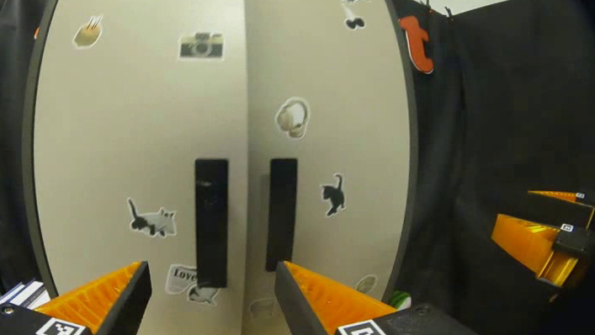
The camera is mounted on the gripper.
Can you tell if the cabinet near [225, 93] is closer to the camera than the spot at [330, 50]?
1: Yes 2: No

1

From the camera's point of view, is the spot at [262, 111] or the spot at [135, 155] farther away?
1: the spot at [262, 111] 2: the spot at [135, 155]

1

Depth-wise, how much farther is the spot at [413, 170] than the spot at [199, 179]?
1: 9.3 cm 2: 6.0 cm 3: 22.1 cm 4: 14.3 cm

4

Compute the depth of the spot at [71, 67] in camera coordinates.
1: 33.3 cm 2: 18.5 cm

2

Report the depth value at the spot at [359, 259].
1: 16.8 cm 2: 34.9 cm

2

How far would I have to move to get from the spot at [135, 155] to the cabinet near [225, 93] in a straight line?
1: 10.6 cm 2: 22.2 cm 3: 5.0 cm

1

